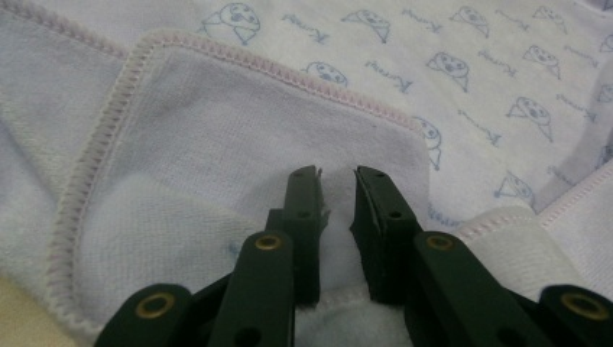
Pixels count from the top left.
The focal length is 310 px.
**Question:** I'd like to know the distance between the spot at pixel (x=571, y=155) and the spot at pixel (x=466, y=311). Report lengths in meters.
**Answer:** around 0.191 m

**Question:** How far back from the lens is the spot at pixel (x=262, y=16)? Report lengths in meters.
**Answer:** around 0.173 m

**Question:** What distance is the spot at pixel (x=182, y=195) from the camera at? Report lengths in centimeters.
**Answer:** around 9.6 cm

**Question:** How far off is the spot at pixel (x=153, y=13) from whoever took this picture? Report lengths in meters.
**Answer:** around 0.155 m

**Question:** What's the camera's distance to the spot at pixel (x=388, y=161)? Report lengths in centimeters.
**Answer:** around 12.9 cm

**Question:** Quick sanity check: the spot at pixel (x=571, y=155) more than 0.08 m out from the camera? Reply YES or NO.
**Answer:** YES

